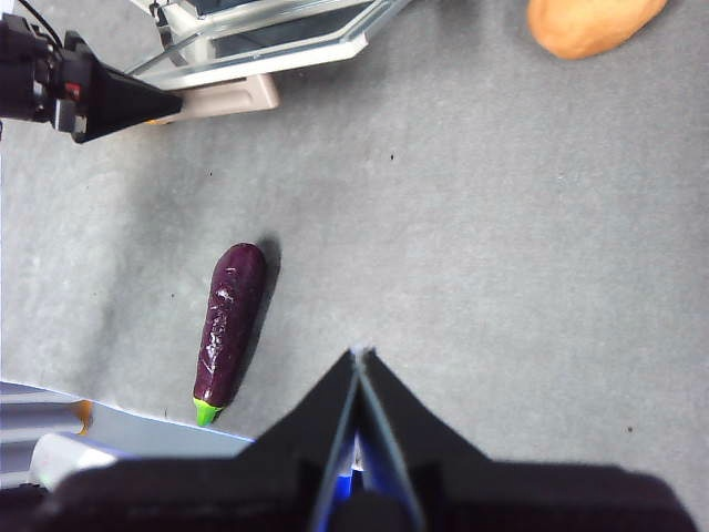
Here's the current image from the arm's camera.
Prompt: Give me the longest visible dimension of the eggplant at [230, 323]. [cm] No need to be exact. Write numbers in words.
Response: Seventeen centimetres.

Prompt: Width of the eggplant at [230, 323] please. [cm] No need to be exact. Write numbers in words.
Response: Four centimetres.

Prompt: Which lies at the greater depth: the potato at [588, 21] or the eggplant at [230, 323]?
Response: The eggplant.

